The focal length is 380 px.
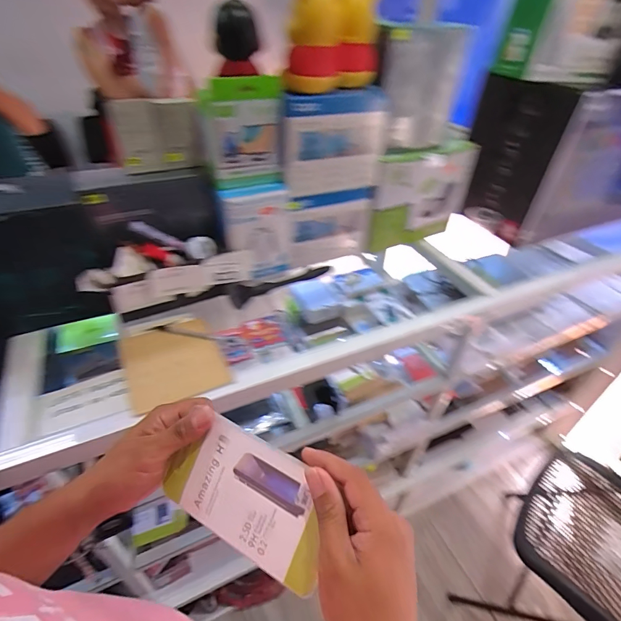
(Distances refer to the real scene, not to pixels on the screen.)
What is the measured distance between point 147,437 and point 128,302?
0.319m

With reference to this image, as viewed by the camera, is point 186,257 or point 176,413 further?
point 186,257

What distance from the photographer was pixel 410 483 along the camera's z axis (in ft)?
3.965

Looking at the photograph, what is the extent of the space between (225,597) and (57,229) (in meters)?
1.167

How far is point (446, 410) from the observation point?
1.129 metres

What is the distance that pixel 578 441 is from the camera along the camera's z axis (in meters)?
1.468

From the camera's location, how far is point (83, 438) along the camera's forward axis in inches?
18.13

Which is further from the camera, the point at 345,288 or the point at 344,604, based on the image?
the point at 345,288

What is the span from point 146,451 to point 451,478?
4.949 ft

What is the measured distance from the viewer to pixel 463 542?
4.871 feet

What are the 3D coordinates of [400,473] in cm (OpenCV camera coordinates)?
(29.1, 52.6, 121.9)

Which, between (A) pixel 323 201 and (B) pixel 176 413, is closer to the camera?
(B) pixel 176 413

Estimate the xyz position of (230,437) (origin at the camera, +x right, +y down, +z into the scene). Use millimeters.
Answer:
(-72, 114, 337)

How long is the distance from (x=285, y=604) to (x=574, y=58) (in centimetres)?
156.7

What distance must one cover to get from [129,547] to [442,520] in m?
1.206

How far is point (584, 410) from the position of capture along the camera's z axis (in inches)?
58.15

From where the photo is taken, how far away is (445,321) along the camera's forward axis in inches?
27.03

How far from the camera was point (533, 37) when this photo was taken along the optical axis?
2.207 ft

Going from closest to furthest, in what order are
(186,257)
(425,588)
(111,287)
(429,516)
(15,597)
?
(15,597), (111,287), (186,257), (425,588), (429,516)

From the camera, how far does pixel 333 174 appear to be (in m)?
0.669

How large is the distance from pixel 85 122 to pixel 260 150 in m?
1.968

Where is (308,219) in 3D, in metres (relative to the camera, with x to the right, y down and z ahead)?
(-0.003, -0.171, 0.709)

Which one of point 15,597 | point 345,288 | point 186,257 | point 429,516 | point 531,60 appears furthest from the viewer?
point 429,516
